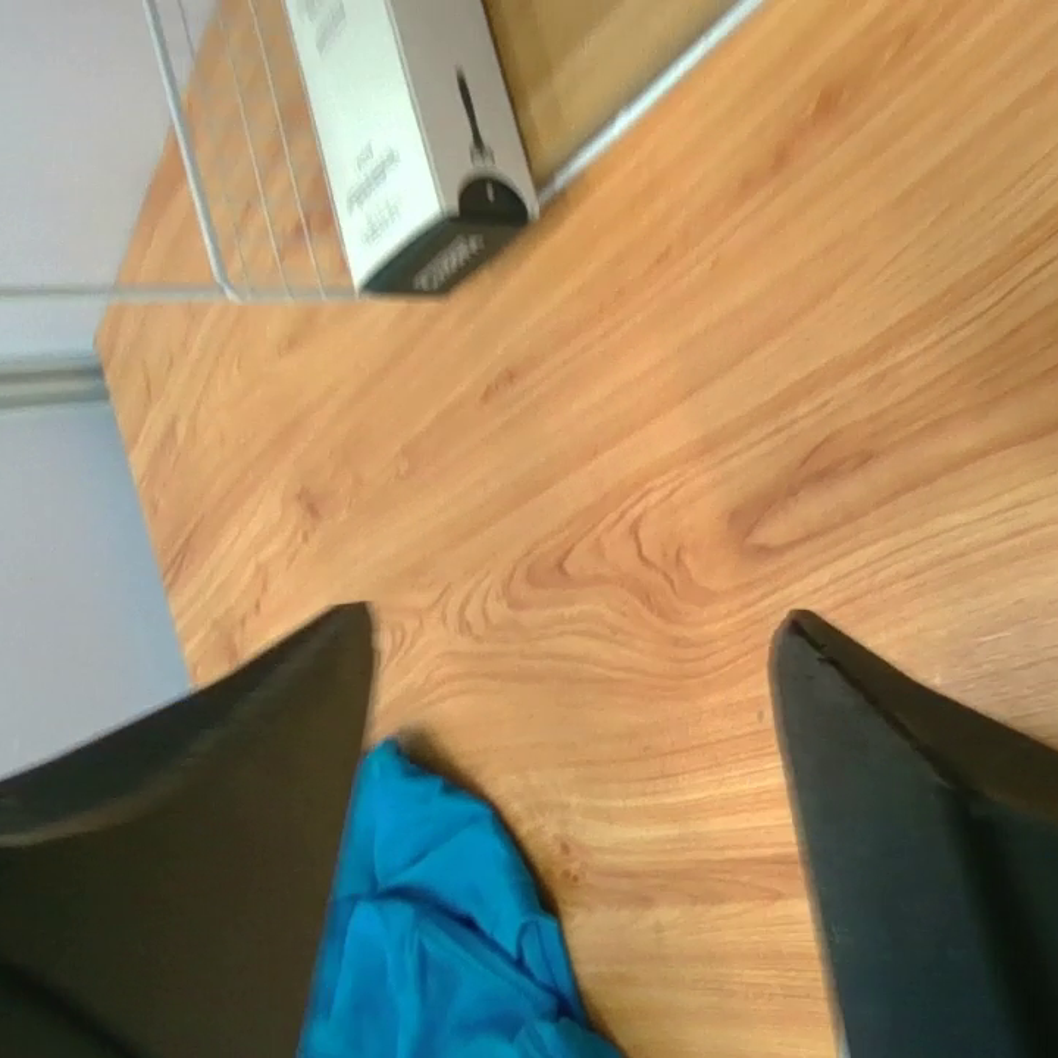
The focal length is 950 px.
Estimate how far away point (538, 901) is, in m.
0.363
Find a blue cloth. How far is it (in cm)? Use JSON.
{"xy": [445, 972], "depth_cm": 39.7}
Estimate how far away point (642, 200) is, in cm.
26.6
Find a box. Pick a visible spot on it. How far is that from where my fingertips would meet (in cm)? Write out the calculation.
Where the fingertips would meet: pixel (570, 635), depth ≈ 14.9 cm
Box: pixel (406, 90), depth ≈ 26.0 cm
Ahead = object depth - fingertip depth = 26.0 - 14.9 = 11.1 cm
Right of the fingertips ≈ -4.6 cm
Down from the fingertips ≈ -13.7 cm
Total distance = sqrt(ahead^2 + right^2 + down^2) = sqrt(11.1^2 + (-4.6)^2 + (-13.7)^2) = 18.2 cm
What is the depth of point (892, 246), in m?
0.210
